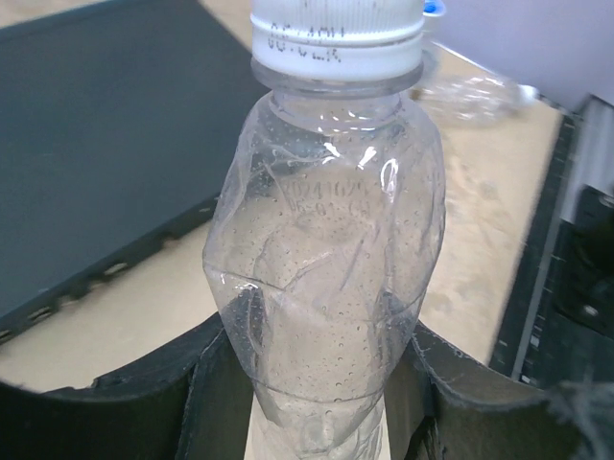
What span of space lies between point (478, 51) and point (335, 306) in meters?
0.706

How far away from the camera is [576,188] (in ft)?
1.715

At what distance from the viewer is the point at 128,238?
1.184ft

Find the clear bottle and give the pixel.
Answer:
(328,249)

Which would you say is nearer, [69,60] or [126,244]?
[126,244]

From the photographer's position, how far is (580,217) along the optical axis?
0.492m

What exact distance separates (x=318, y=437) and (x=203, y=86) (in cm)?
42.4

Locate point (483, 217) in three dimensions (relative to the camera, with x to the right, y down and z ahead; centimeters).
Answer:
(21.2, -1.6, 48.1)

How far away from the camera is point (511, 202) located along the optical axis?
49.8 cm

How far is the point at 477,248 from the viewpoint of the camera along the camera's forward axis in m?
0.458

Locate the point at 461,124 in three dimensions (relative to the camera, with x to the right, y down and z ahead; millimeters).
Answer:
(212, -145, 549)

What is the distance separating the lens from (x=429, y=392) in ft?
0.228

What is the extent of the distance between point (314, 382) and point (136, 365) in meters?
0.037

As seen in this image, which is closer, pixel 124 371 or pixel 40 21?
pixel 124 371

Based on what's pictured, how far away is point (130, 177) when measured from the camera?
0.388 meters

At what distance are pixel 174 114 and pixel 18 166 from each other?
0.462 feet

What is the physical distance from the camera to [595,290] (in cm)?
44.2
